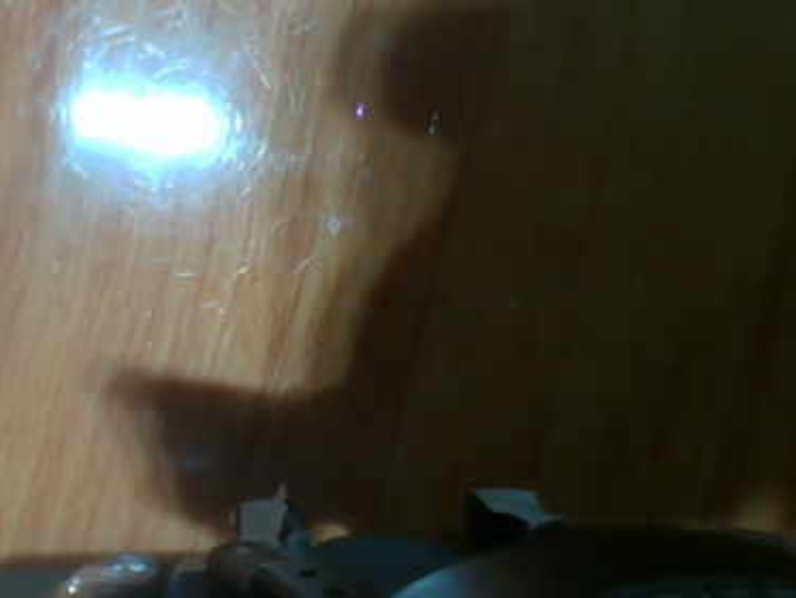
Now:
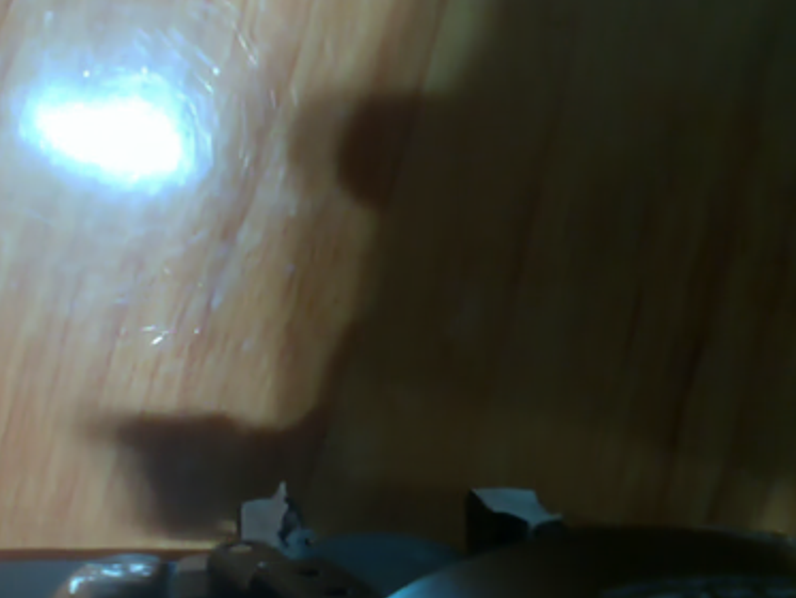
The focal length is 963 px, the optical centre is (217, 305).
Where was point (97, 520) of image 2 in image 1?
out of view
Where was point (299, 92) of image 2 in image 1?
[304, 331]
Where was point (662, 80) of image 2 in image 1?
[674, 310]
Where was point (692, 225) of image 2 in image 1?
[707, 450]
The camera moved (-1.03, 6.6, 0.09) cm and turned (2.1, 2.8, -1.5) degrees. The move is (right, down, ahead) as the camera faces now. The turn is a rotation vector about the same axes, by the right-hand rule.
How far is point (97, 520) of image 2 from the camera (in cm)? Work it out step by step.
Same point in image 1: out of view, so can't triangulate
Estimated depth ~ 24.7 cm
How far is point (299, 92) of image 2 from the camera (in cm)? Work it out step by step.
Same point in image 1: (304, 331)
Lens distortion: small
Corrected for the turn = (304, 331) rotated by (-2.1, -2.8, 1.5) degrees = (256, 368)
Parallax in y = 368 - 92 = 276 px
Pixels from centre = 368 - 305 = 63 px
Depth = (focal length * move down - pixels from centre * move ahead) / parallax = (963 * 6.6 - 63 * 0.09) / 276 = (6355.8 - 5.67) / 276 = 6350.13 / 276 = 23.0 cm
